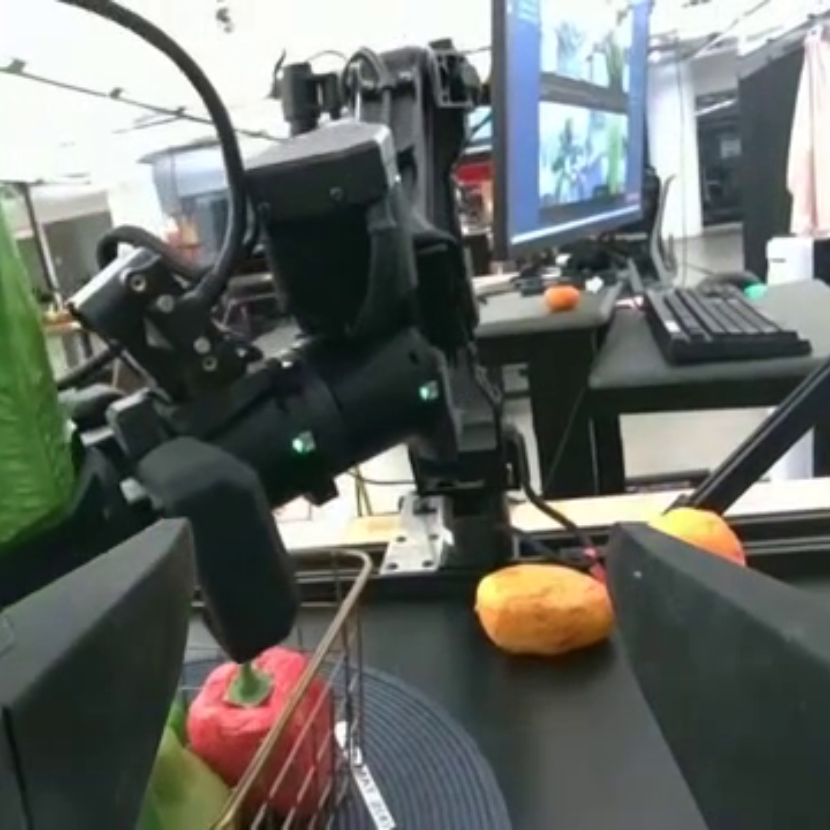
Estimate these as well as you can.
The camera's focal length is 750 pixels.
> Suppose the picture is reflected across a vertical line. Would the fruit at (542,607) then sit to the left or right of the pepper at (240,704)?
Left
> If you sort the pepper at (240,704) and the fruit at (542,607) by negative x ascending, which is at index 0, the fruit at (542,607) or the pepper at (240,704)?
The fruit
